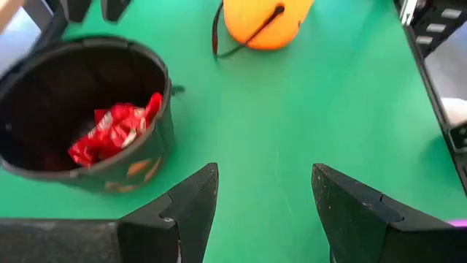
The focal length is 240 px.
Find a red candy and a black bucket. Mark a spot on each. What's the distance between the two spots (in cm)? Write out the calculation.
Red candy: pixel (122, 121), depth ~ 32.1 cm
Black bucket: pixel (88, 73), depth ~ 31.0 cm
Difference across the image ~ 7.5 cm
Depth difference = 32.1 - 31.0 = 1.1 cm
Total distance = sqrt(difference across the image**2 + depth difference**2) = sqrt(7.5**2 + 1.1**2) = 7.6 cm
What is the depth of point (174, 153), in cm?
35.9
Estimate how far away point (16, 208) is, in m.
0.31
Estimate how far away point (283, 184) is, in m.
0.35
